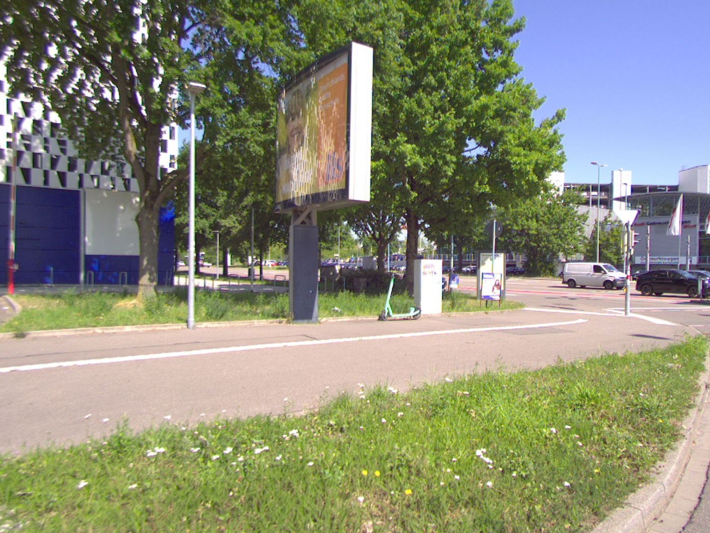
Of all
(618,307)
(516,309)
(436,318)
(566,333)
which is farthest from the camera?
(618,307)

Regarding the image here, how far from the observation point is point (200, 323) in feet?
34.4

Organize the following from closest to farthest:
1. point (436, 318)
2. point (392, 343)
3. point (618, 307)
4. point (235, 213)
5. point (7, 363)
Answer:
point (7, 363) → point (392, 343) → point (436, 318) → point (618, 307) → point (235, 213)

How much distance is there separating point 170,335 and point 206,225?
46.5m

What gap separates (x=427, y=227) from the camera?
24.3 meters

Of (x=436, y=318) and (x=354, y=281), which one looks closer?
(x=436, y=318)

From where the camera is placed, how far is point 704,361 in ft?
23.4

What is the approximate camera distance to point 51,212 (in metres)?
25.9

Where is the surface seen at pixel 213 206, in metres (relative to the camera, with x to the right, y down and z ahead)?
(-15.66, -6.48, 57.82)

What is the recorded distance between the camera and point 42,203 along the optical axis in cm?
2573

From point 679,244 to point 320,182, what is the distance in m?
70.9

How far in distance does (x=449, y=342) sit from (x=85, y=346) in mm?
5956

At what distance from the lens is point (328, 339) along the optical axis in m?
9.25

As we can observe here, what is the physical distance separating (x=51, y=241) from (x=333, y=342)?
73.6 ft

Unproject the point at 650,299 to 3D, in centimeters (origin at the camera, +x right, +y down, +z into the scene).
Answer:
(1602, 173, 2634)

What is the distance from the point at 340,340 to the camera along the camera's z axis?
29.8ft

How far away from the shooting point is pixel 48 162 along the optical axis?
3074cm

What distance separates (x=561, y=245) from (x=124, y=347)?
192ft

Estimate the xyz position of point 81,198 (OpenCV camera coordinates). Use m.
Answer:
(-10.51, -2.51, 20.40)

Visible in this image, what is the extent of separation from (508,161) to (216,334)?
49.5 ft

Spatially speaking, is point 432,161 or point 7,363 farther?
point 432,161

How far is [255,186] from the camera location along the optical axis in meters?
20.2
